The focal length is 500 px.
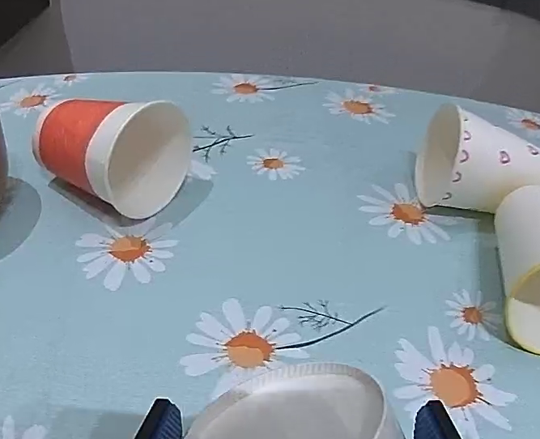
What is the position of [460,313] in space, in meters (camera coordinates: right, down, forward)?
(0.109, 0.052, 0.268)

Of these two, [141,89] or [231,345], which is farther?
[141,89]

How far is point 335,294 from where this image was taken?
27.1 cm

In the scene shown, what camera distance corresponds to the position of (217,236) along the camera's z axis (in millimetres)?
300

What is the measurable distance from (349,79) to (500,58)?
0.345 metres

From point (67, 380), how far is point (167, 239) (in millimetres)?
108

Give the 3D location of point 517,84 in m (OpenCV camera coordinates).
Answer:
(0.559, -0.326, 1.020)

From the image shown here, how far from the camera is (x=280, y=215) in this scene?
0.320m

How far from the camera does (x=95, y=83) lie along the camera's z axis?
0.456m

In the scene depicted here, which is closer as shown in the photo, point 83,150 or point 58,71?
point 83,150

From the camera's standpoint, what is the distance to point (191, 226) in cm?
30.5

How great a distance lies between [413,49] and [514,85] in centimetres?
26.4

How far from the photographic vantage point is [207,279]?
27.3 centimetres

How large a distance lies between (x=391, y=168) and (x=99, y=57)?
834 mm

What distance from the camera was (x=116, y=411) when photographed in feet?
0.674

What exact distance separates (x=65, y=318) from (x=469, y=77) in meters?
1.016

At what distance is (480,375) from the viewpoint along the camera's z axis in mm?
235

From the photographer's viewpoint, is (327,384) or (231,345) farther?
(231,345)

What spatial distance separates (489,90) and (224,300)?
991mm

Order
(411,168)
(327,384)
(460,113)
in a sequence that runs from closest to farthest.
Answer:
(327,384) → (460,113) → (411,168)

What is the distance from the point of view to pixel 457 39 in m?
0.960

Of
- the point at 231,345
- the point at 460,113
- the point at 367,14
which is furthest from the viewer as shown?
the point at 367,14

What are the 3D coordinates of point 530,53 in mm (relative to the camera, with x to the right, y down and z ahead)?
(572, -392, 970)
